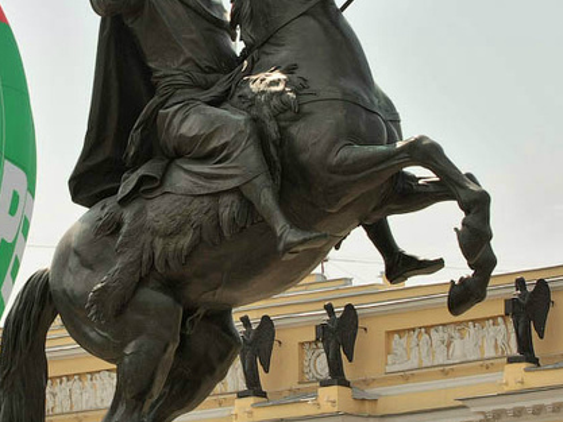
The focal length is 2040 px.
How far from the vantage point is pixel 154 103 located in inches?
303

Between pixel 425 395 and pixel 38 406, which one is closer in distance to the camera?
pixel 38 406

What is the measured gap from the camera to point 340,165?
7.18m

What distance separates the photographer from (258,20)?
7606 mm

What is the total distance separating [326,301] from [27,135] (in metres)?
15.3

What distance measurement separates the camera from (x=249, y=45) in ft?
25.1

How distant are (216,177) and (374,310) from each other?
2837 cm

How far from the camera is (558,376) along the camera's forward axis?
108ft

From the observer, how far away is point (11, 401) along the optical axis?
8.15 m

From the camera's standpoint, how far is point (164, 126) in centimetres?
765

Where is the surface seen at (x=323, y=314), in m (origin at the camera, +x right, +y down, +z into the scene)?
(0.74, 1.85, 36.48)

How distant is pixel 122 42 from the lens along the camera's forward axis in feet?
26.0

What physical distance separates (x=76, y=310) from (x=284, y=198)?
968 mm

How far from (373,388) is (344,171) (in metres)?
28.7

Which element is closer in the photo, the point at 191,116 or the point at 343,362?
the point at 191,116

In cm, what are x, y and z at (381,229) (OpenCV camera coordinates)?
(37, 7, 768)

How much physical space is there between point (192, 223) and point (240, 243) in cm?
20

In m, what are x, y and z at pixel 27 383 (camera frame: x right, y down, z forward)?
(-1.02, 0.69, 8.13)

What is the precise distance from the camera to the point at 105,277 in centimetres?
762

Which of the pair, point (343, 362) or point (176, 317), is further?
point (343, 362)

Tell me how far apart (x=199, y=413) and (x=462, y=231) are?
3094 cm
